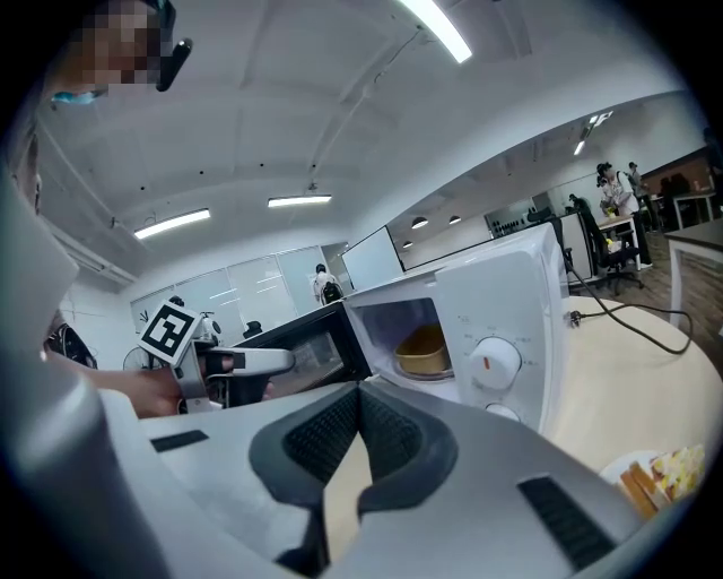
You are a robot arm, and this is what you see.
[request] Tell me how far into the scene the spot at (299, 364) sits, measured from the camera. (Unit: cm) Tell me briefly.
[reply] The spot at (299, 364) has a depth from the camera of 38.5 cm.
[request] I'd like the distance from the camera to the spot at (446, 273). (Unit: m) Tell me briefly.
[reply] In this image, the depth of the spot at (446, 273) is roughly 0.134 m.
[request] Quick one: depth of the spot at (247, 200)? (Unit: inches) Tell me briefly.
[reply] The spot at (247, 200) has a depth from the camera of 112.2 in.
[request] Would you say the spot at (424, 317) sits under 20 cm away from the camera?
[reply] Nope.
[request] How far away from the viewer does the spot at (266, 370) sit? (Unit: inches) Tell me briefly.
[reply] From where the picture was taken, the spot at (266, 370) is about 7.2 in away.
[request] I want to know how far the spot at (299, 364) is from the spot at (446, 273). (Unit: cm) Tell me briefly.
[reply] From the spot at (299, 364) to the spot at (446, 273) it is 38.4 cm.
